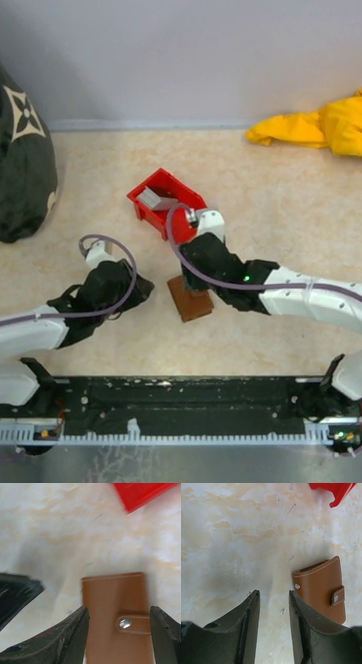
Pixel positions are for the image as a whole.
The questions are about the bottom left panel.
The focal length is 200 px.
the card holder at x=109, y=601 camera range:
222 mm.
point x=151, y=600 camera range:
222 mm.
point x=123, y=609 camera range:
216 mm.
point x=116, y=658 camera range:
218 mm.
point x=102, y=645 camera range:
223 mm.
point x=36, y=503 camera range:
274 mm.
